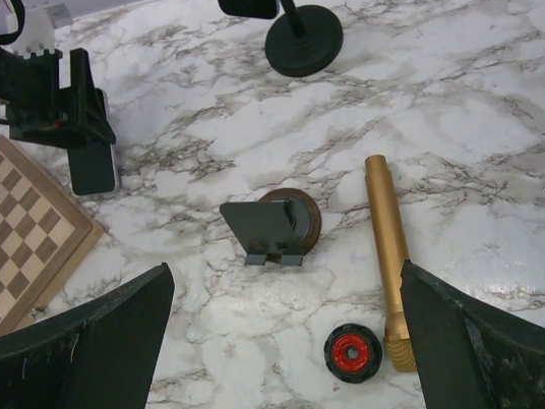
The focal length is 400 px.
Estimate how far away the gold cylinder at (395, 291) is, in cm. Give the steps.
Actual size ≈ 23.3 cm
Opposite edges: (379, 154), (405, 371)
Size in pixels = √((405 − 379)² + (371 − 154)²) = 219 px
Distance = focal length × actual size / size in pixels = 400 × 23.3 / 219 = 42.6 cm
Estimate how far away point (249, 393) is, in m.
0.444
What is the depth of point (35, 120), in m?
0.471
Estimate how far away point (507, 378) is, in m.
0.073
